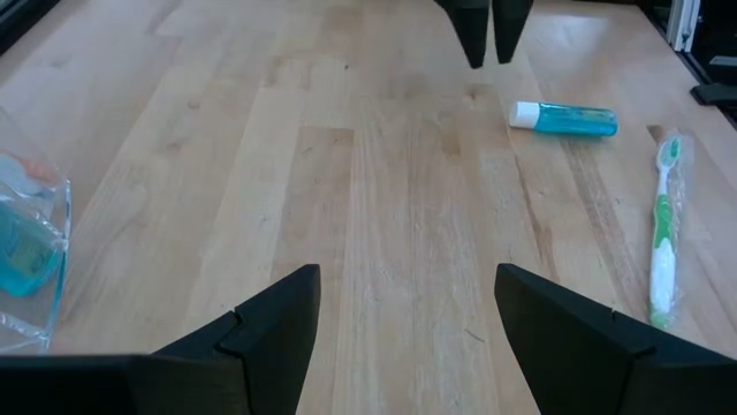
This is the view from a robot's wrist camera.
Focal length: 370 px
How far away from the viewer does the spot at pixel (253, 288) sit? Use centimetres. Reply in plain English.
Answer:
It's about 23.5 centimetres away.
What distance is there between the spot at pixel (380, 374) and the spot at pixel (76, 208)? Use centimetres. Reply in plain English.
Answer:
Best guess: 24.0 centimetres.
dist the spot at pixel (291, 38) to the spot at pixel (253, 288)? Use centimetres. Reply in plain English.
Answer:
Close to 28.8 centimetres.
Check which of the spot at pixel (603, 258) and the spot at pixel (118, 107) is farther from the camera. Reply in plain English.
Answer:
The spot at pixel (118, 107) is further away.
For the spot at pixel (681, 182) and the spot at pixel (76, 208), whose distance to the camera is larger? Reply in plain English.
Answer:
I'd go with the spot at pixel (681, 182).
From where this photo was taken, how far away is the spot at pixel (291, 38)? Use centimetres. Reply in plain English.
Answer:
It's roughly 40.1 centimetres from the lens.
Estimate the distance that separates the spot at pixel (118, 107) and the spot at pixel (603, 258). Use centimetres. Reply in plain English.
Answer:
Around 41.2 centimetres.
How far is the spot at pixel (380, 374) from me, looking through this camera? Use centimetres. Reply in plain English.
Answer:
21.0 centimetres or so.
